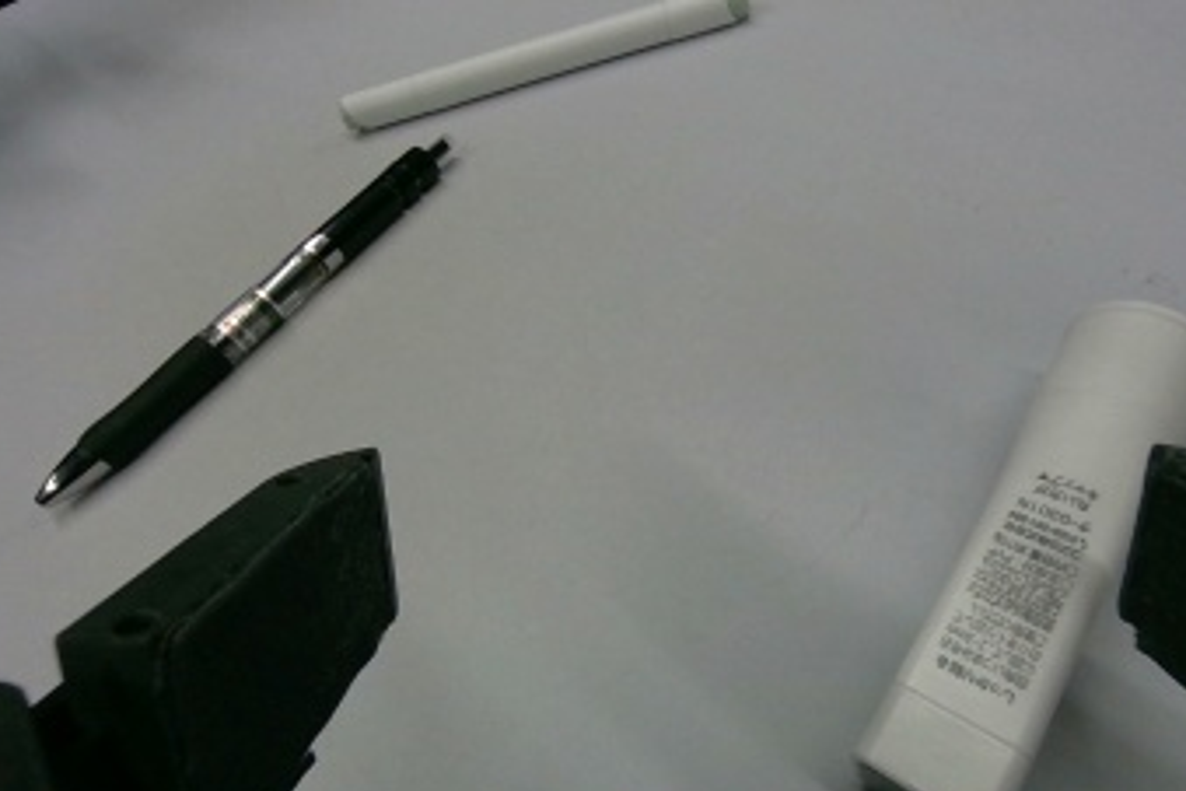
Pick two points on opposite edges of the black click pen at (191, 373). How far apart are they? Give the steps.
Actual size ≈ 14.5 cm
Edge pixels: (44, 502), (450, 148)
Size in the image = √((450 - 44)² + (502 - 148)²) = 539 px
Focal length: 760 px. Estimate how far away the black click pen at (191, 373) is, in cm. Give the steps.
Depth = focal length × actual size / size in the image = 760 × 14.5 / 539 = 20.4 cm
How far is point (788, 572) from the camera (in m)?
0.137
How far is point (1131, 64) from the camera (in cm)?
19.9
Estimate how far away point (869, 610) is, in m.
0.129
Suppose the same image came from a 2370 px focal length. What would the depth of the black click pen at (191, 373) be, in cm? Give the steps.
Depth = focal length × actual size / size in the image = 2370 × 14.5 / 539 = 63.8 cm
